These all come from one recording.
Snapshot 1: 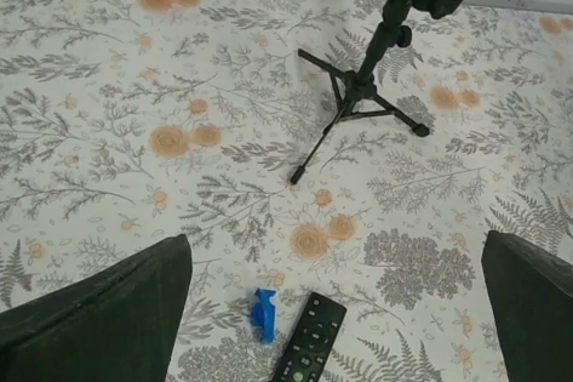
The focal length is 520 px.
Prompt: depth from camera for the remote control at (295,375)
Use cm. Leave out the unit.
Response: 46.4

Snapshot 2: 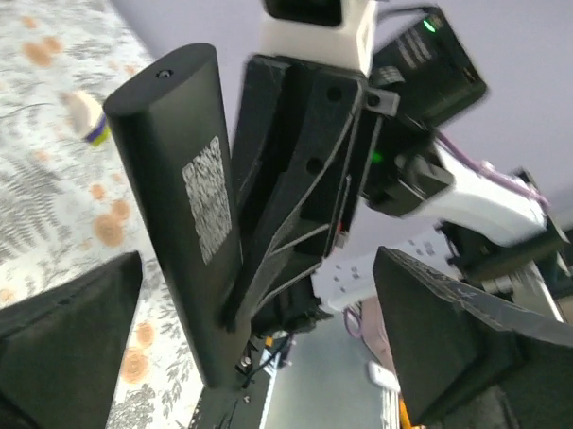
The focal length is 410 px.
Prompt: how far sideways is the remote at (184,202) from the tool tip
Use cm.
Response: 2.1 left

